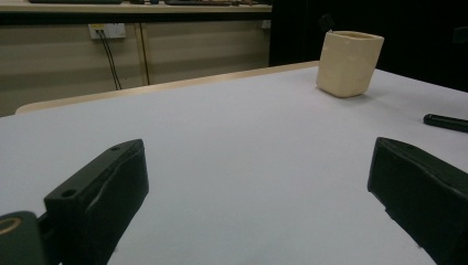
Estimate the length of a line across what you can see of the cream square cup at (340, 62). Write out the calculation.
Actual span: about 9.6 cm
Opposite edges: (321, 58), (373, 69)
Apparent span = sqrt((373 - 321)^2 + (69 - 58)^2) = 53 px
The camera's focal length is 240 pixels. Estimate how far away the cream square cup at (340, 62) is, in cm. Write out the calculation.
Depth = focal length * actual span / apparent span = 240 * 9.6 / 53 = 43.5 cm
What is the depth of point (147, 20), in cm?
101.0
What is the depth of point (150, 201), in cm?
21.8
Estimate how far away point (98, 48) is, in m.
1.250
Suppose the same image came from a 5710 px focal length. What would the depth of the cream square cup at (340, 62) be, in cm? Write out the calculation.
Depth = focal length * actual span / apparent span = 5710 * 9.6 / 53 = 1034.3 cm
